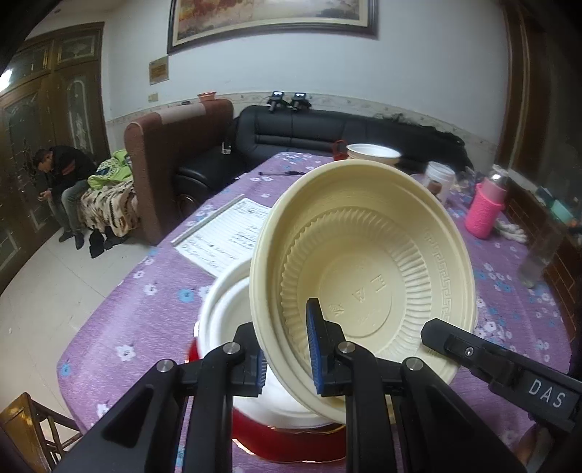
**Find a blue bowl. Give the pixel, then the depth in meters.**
This photo doesn't show any blue bowl.

**Locate a white bowl and estimate the distance from the camera (meters).**
(226, 313), 0.152 m

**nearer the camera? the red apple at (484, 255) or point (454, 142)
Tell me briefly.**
I can't spot any red apple.

**Calculate the distance from point (176, 333) to point (369, 111). Use meters. Tell me briefly.**
Estimated: 1.776 m.

**camera distance: point (128, 179) less than point (202, 429)?**
No.

